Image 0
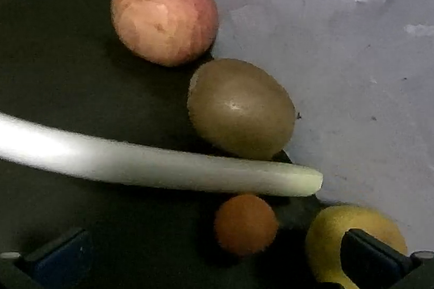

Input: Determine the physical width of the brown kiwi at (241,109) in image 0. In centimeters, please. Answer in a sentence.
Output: A grasp on the brown kiwi at (241,109) in image 0 requires a jaw opening of about 6.5 cm.
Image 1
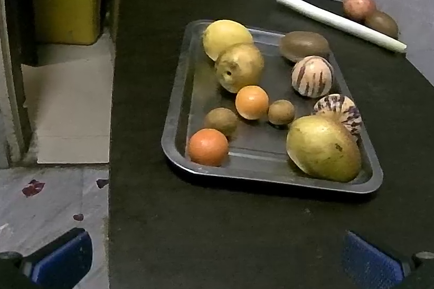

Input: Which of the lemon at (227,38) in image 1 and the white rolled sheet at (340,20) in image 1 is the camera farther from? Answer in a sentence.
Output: Between the lemon at (227,38) in image 1 and the white rolled sheet at (340,20) in image 1, the one lying at greater depth is the white rolled sheet.
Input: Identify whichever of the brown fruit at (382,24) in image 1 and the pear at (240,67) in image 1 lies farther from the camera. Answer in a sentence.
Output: Of the brown fruit at (382,24) in image 1 and the pear at (240,67) in image 1, the more remote from the camera is the brown fruit.
